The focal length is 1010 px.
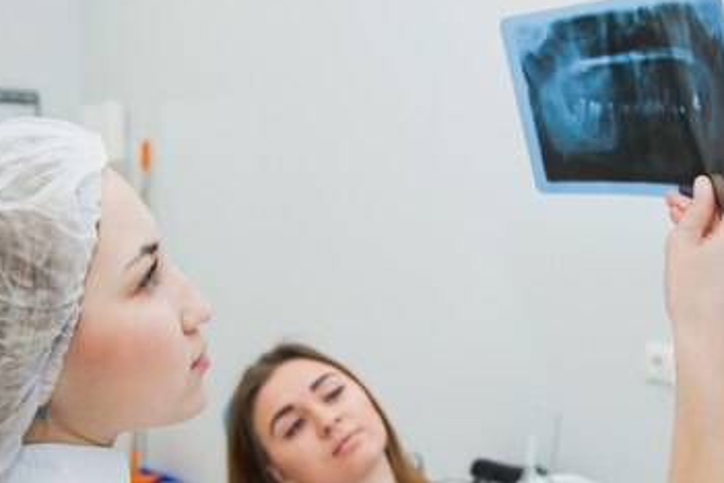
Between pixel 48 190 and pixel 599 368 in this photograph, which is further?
pixel 599 368

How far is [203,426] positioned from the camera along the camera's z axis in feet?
11.2

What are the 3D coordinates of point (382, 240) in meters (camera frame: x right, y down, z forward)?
(0.05, 0.00, 2.62)

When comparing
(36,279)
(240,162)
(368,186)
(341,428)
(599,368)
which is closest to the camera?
(36,279)

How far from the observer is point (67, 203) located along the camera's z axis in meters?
0.89

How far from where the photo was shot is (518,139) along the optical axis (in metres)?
2.22

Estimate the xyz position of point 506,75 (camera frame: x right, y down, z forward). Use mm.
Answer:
(320, -367, 2240)

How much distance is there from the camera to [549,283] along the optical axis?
2.17 metres

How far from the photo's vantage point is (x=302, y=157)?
289 cm

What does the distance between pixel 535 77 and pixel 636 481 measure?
3.58ft

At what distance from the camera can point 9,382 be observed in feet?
2.85

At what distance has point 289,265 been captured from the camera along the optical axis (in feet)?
9.82

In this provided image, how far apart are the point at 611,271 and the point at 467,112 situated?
1.76 feet

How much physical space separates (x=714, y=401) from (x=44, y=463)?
1.98ft

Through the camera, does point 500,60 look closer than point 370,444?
No

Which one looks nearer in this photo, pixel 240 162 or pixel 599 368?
pixel 599 368

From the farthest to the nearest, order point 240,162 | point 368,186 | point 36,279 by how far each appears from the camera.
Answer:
point 240,162 > point 368,186 > point 36,279

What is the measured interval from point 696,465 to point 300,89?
2165 mm

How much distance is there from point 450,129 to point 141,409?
61.2 inches

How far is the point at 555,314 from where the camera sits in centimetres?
216

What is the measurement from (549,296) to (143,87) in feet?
6.59

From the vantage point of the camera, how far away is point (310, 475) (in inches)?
68.4

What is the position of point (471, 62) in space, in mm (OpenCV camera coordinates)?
(251, -407, 2326)
